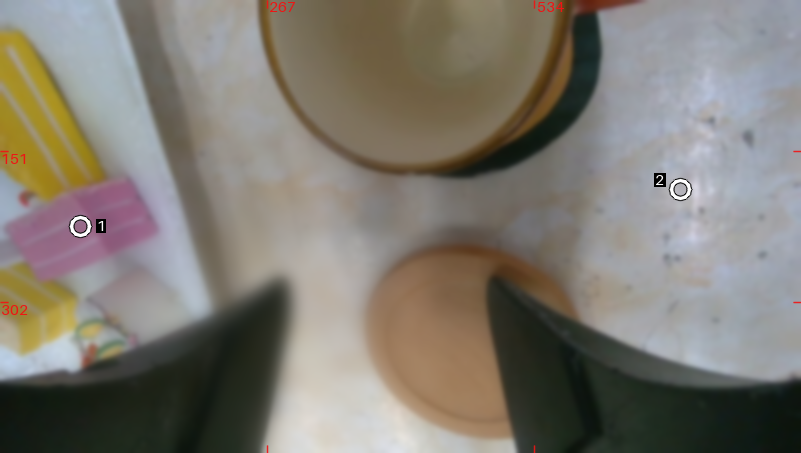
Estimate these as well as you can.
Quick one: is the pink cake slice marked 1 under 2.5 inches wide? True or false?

True.

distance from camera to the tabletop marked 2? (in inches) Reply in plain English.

Seen from the camera, the tabletop marked 2 lies at a depth of 4.9 inches.

